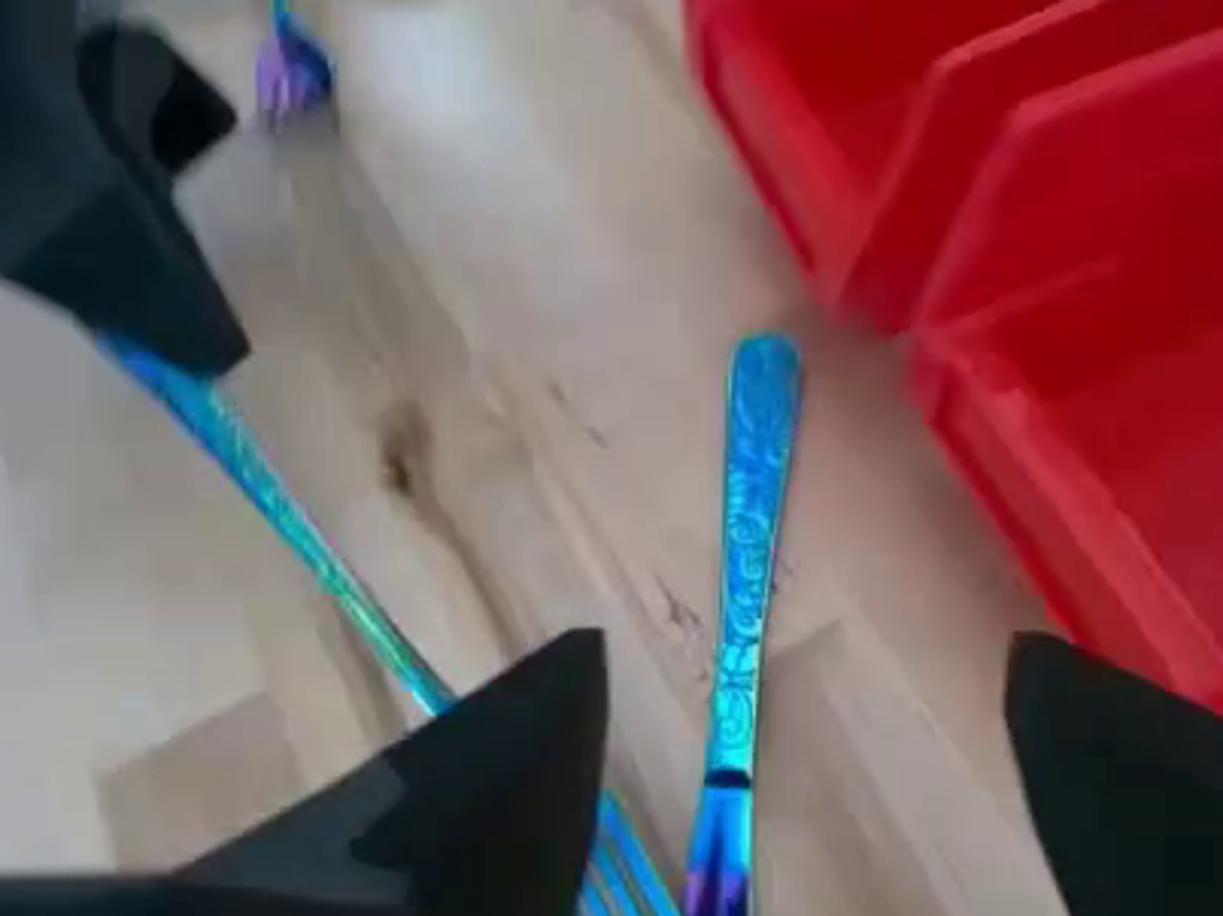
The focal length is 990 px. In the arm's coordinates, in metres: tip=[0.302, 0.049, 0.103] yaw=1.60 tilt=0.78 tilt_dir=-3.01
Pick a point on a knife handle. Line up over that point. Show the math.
Knife handle: at (745, 583)
Where the gripper would land: (822, 806)
Error right in the picture ≈ -0.016 m
Error up in the picture ≈ 0.053 m
Picture right, in the arm's axes = (cos(yaw), sin(yaw)) = (cos(1.60), sin(1.60)) = (-0.029, 1.000)
Picture up, in the arm's axes = (-sin(yaw), cos(yaw)) = (-1.000, -0.029)
Move = error right × picture right + error up × picture up = -0.016 × (-0.029, 1.000) + 0.053 × (-1.000, -0.029) = (-0.053, -0.018) m
New position = tip + move = (0.302, 0.049) + (-0.053, -0.018) = (0.249, 0.031) m
Length of the move = √((-0.053)² + (-0.018)²) = 0.056 m
Already lined up (within 0.02 m)? 0.056 ≥ 0.02, so no
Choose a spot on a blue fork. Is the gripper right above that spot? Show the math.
Blue fork: at (414, 677)
Where the gripper would land: (822, 806)
Error right in the picture ≈ -0.096 m
Error up in the picture ≈ 0.031 m
Picture right, in the arm's axes = (cos(yaw), sin(yaw)) = (cos(1.60), sin(1.60)) = (-0.029, 1.000)
Picture up, in the arm's axes = (-sin(yaw), cos(yaw)) = (-1.000, -0.029)
Move = error right × picture right + error up × picture up = -0.096 × (-0.029, 1.000) + 0.031 × (-1.000, -0.029) = (-0.028, -0.097) m
New position = tip + move = (0.302, 0.049) + (-0.028, -0.097) = (0.274, -0.048) m
Length of the move = √((-0.028)² + (-0.097)²) = 0.101 m
Lined up (within 0.02 m)? 0.101 ≥ 0.02, so no
